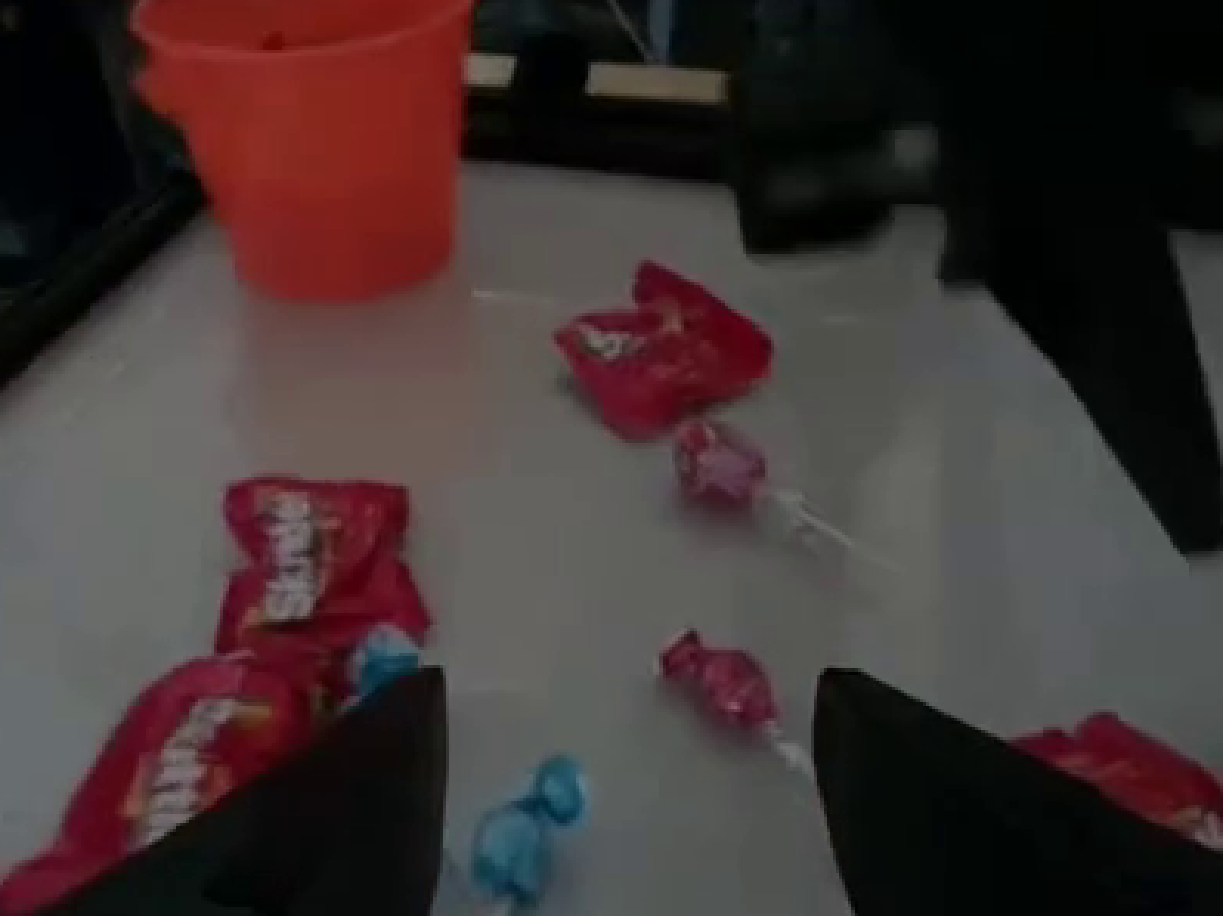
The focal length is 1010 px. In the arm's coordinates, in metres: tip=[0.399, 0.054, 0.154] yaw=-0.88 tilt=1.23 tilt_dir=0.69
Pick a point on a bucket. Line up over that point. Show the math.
Bucket: pixel (304, 75)
Spot straight below the gripper: below the picture
Offset right in the picture ≈ -0.104 m
Offset up in the picture ≈ 0.332 m
Picture right, in the arm's axes = (cos(yaw), sin(yaw)) = (cos(-0.88), sin(-0.88)) = (0.637, -0.771)
Picture up, in the arm's axes = (-sin(yaw), cos(yaw)) = (0.771, 0.637)
Move = offset right × picture right + offset up × picture up = -0.104 × (0.637, -0.771) + 0.332 × (0.771, 0.637) = (0.190, 0.292) m
New position = tip + move = (0.399, 0.054) + (0.190, 0.292) = (0.589, 0.346) m
Distance to move = √(0.190² + 0.292²) = 0.348 m
Lined up before the move (within 0.02 m)? 0.348 ≥ 0.02, so no
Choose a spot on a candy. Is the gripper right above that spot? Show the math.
Candy: pixel (667, 354)
Spot straight below the gripper: below the picture
Offset right in the picture ≈ 0.035 m
Offset up in the picture ≈ 0.287 m
Picture right, in the arm's axes = (cos(yaw), sin(yaw)) = (cos(-0.88), sin(-0.88)) = (0.637, -0.771)
Picture up, in the arm's axes = (-sin(yaw), cos(yaw)) = (0.771, 0.637)
Move = offset right × picture right + offset up × picture up = 0.035 × (0.637, -0.771) + 0.287 × (0.771, 0.637) = (0.244, 0.156) m
New position = tip + move = (0.399, 0.054) + (0.244, 0.156) = (0.643, 0.210) m
Distance to move = √(0.244² + 0.156²) = 0.290 m
Lined up (within 0.02 m)? 0.290 ≥ 0.02, so no
